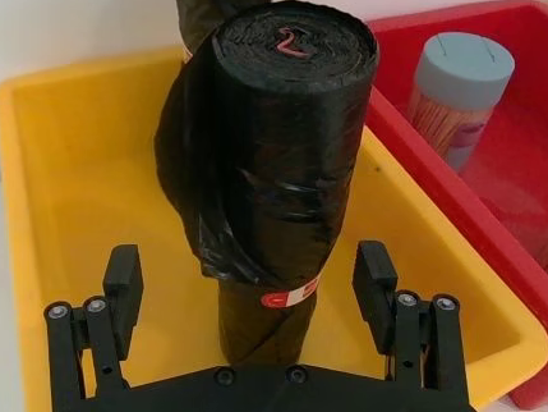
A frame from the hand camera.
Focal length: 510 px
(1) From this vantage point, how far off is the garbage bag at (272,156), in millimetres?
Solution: Somewhere near 131 millimetres.
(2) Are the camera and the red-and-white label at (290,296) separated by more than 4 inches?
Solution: Yes.
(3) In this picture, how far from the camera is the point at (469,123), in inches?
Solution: It's about 11.4 inches away.
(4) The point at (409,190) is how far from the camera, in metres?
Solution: About 0.229 metres.
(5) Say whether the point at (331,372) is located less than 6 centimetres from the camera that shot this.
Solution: No.
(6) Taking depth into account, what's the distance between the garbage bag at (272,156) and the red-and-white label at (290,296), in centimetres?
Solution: Roughly 6.5 centimetres.
